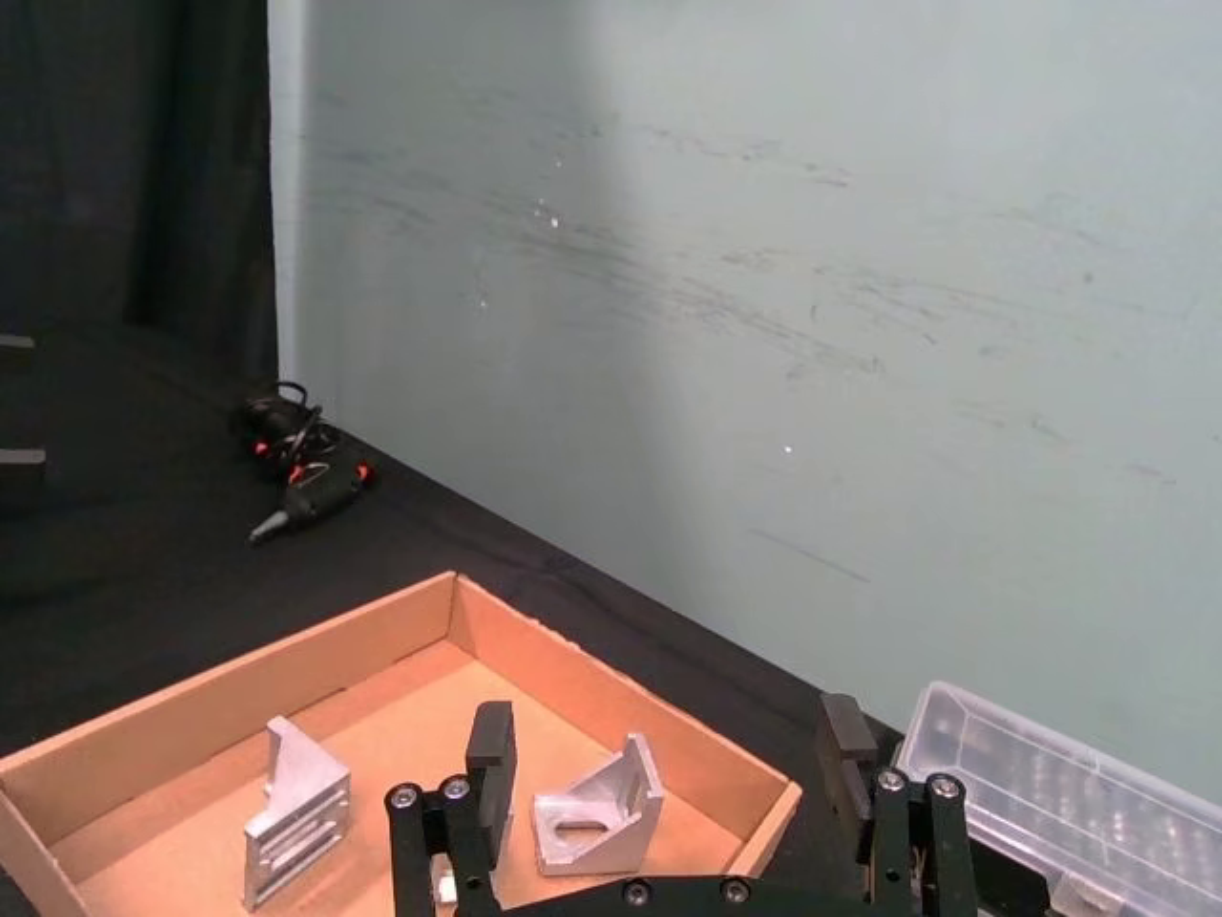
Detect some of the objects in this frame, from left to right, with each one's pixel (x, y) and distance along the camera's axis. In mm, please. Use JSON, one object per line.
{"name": "brown cardboard box", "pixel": [142, 809], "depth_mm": 272}
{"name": "silver metal bracket", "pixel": [308, 791], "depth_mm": 253}
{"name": "silver metal bracket", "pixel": [608, 820], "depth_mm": 303}
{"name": "clear plastic case", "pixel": [1108, 835], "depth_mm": 301}

